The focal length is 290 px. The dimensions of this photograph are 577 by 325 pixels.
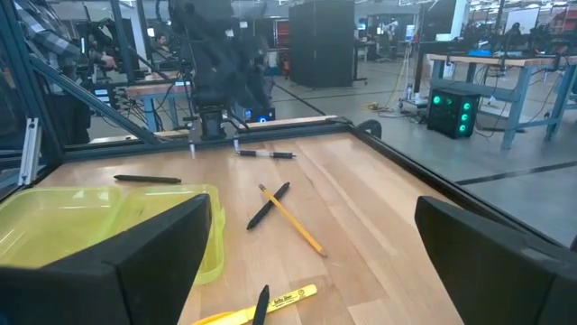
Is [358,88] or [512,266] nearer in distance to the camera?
[512,266]

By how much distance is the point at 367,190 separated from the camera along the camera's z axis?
50.5cm

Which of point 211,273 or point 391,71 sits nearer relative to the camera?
point 211,273

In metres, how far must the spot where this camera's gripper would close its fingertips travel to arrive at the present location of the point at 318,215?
0.336

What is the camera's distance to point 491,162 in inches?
107.98

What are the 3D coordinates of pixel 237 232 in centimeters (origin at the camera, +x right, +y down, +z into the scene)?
(-6.9, 9.8, 40.6)

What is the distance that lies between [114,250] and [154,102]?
2.184m

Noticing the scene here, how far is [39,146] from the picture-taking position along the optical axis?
62.8 cm

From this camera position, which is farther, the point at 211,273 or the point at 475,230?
the point at 211,273

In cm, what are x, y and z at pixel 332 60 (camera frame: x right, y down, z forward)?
(69.2, -157.4, 450.9)

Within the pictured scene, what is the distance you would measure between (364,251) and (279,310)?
0.131 metres

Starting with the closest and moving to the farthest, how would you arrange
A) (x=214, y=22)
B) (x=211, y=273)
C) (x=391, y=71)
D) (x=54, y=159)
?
1. (x=211, y=273)
2. (x=214, y=22)
3. (x=54, y=159)
4. (x=391, y=71)

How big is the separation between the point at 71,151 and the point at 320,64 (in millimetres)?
4221

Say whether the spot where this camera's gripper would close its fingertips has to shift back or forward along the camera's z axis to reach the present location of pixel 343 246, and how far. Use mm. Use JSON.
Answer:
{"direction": "forward", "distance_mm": 260}

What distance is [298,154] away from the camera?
672 mm

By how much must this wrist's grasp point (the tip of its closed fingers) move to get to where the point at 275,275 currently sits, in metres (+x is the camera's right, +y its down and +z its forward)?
(-0.024, 0.109, 0.218)

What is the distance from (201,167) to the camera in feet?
2.058

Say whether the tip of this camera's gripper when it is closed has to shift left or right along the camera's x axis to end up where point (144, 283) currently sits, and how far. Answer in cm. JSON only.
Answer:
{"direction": "left", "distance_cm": 4.3}

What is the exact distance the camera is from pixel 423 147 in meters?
3.153

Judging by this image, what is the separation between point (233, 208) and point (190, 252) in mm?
385

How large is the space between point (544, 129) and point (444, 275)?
4671mm

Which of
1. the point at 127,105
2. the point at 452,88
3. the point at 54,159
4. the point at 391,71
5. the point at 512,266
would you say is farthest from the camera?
the point at 391,71

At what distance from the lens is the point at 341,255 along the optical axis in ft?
1.164

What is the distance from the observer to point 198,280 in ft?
1.025

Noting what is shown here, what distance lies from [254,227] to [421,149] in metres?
3.103

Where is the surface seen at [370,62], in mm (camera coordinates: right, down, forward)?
(1358, -1630, 4788)

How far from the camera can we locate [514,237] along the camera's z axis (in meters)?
0.072
